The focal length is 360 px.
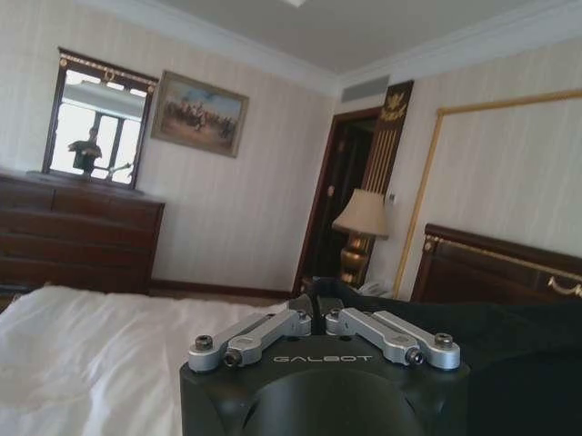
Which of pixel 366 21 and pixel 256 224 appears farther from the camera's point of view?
pixel 256 224

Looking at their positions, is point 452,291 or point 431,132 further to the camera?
point 431,132

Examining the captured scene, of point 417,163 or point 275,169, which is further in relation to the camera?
point 275,169

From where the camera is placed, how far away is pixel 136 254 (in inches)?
110.08

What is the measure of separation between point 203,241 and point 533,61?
9.399 ft

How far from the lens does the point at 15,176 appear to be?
240.8cm

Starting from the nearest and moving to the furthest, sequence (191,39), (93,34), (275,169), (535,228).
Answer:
1. (535,228)
2. (93,34)
3. (191,39)
4. (275,169)

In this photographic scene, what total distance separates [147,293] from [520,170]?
107.79 inches

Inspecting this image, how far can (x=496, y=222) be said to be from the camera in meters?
1.981

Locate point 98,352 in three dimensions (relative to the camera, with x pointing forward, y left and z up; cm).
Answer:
(102.1, 55.6, -37.4)

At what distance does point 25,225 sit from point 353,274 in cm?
235.1

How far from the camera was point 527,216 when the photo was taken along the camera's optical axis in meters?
1.836

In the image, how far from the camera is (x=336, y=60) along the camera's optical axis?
3349 mm

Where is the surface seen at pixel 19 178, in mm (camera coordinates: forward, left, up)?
(2418, 1855, 300)

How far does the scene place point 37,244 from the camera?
8.255 feet

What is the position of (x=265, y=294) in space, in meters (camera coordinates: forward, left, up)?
(3.803, 0.280, -0.765)

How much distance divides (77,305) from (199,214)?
218.0 centimetres

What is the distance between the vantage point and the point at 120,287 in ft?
9.104

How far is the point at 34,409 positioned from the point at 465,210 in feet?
7.175

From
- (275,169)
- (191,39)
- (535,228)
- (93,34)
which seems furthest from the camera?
(275,169)

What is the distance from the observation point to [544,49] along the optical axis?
1.909 meters

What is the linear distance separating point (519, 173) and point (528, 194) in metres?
0.136

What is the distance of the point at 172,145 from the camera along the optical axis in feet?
10.539
